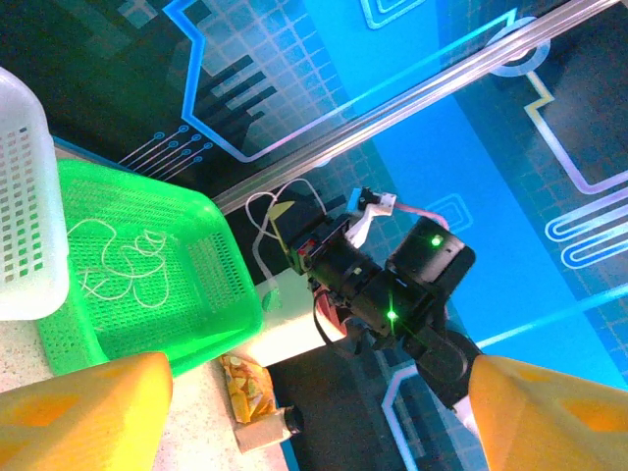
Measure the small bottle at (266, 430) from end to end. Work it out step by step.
Physical size ≈ 11.4 cm
Edges: (237, 444), (301, 416)
Apparent size = √((301 - 237)² + (444 - 416)²) = 70 px
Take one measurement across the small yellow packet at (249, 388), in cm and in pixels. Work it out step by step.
Physical size ≈ 9.6 cm
Edges: (243, 360), (257, 418)
Apparent size = √((257 - 243)² + (418 - 360)²) = 60 px
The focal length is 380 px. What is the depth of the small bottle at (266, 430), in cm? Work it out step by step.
Depth = focal length × physical size / apparent size = 380 × 11.4 / 70 = 61.9 cm
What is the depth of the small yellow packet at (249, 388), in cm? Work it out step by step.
Depth = focal length × physical size / apparent size = 380 × 9.6 / 60 = 60.8 cm
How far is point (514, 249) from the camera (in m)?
0.71
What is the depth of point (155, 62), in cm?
52.6
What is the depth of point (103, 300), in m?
0.49
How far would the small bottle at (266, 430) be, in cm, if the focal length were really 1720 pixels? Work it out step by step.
Depth = focal length × physical size / apparent size = 1720 × 11.4 / 70 = 280.1 cm
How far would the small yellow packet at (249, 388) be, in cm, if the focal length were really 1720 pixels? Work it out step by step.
Depth = focal length × physical size / apparent size = 1720 × 9.6 / 60 = 275.2 cm
